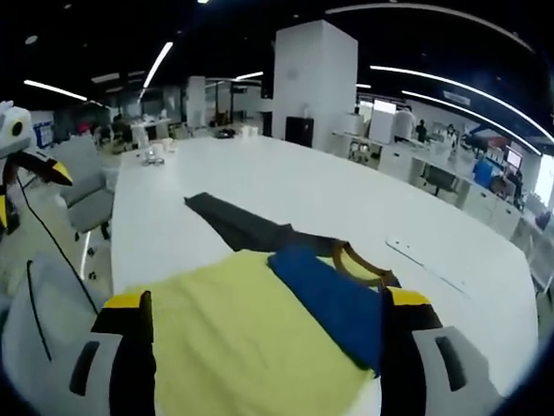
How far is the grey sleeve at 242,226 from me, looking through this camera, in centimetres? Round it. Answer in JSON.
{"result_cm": 47}

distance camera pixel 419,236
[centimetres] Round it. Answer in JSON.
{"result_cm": 47}

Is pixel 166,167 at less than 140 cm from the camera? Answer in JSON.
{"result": true}

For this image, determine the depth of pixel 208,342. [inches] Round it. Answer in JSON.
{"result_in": 9}

